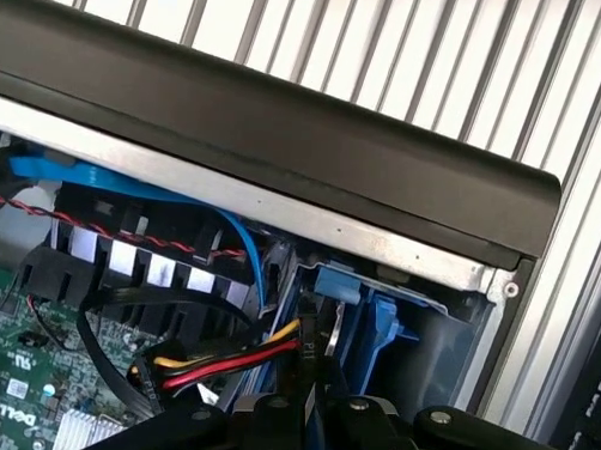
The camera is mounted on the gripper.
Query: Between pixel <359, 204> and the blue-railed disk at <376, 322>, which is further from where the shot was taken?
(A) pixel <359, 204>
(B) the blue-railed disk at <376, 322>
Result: (B) the blue-railed disk at <376, 322>
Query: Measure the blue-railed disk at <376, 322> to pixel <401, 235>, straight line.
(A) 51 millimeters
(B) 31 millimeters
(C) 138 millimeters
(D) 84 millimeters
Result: (A) 51 millimeters
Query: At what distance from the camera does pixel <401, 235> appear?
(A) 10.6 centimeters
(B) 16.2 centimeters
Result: (B) 16.2 centimeters
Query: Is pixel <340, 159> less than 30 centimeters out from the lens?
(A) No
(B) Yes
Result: (B) Yes
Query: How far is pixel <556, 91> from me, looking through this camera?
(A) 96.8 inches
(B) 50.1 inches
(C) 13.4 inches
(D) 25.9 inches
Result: (C) 13.4 inches
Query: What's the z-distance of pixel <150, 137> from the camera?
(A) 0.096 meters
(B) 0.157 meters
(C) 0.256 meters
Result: (B) 0.157 meters
